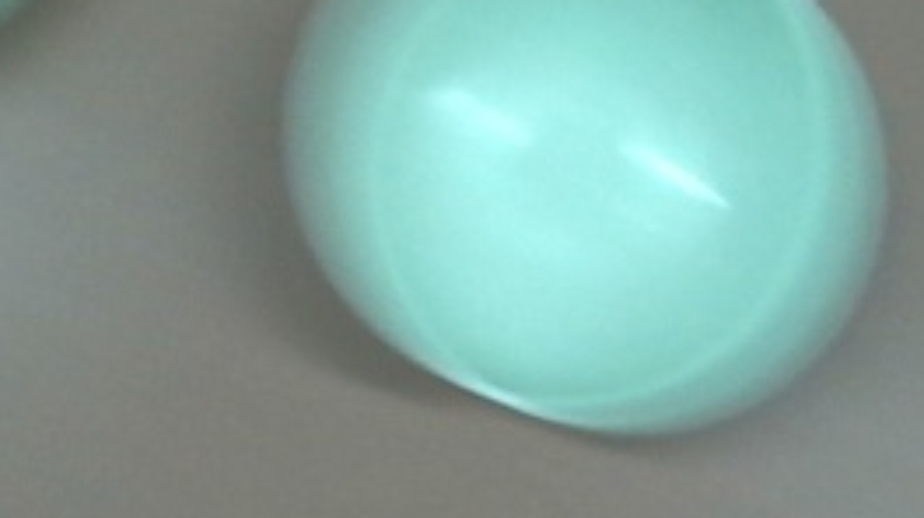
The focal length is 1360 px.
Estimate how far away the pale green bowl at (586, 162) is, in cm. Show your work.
Actual size ≈ 17.1 cm
Edges: (313, 15), (858, 287)
Apparent size = sqrt((858 - 313)^2 + (287 - 15)^2) = 609 px
Depth = focal length * actual size / apparent size = 1360 * 17.1 / 609 = 38.2 cm
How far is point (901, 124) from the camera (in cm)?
39.8
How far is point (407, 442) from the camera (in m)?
0.39
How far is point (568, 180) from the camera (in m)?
0.39
